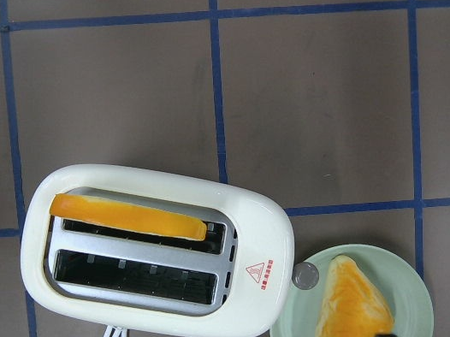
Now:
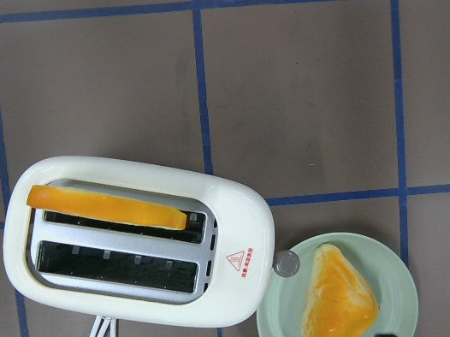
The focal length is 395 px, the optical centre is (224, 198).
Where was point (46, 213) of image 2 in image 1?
[65, 221]
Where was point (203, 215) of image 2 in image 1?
[222, 226]
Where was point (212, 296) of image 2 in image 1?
[231, 308]
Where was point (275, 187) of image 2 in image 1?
[289, 198]
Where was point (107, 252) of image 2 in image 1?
[122, 262]
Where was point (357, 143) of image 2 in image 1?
[372, 154]
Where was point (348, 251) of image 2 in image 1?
[363, 263]
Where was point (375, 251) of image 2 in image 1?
[391, 264]
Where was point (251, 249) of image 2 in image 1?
[271, 261]
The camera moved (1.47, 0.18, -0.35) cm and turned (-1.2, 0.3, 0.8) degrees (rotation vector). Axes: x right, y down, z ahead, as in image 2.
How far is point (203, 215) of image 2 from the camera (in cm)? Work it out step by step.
Same point in image 1: (222, 226)
Lens distortion: small
With the camera's turn undone = (222, 226) rotated by (1.2, -0.3, -0.8) degrees = (220, 218)
Parallax in x = 220 - 203 = 17 px
Pixels from centre = 220 - 224 = -4 px
Depth = (focal length × move right - pixels from centre × move ahead) / parallax = (395 × 1.47 - (-4) × (-0.35)) / 17 = (580.65 - 1.4) / 17 = 579.25 / 17 = 34.1 cm
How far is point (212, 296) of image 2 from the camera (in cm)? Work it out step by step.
Same point in image 1: (231, 308)
Lens distortion: small
With the camera's turn undone = (231, 308) rotated by (1.2, -0.3, -0.8) degrees = (230, 299)
Parallax in x = 230 - 212 = 18 px
Pixels from centre = 230 - 224 = 6 px
Depth = (focal length × move right - pixels from centre × move ahead) / parallax = (395 × 1.47 - 6 × (-0.35)) / 18 = (580.65 - (-2.1)) / 18 = 582.75 / 18 = 32.4 cm
